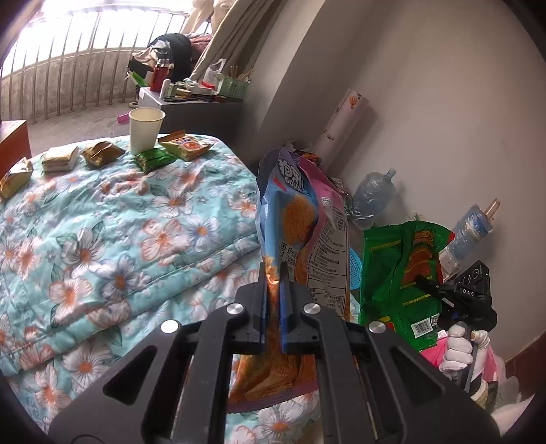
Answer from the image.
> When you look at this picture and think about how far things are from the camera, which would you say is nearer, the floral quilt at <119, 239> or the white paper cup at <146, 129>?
the floral quilt
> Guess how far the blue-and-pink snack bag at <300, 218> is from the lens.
~137 mm
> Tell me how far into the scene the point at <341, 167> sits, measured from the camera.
~1692 mm
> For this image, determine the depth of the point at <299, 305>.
~86 mm
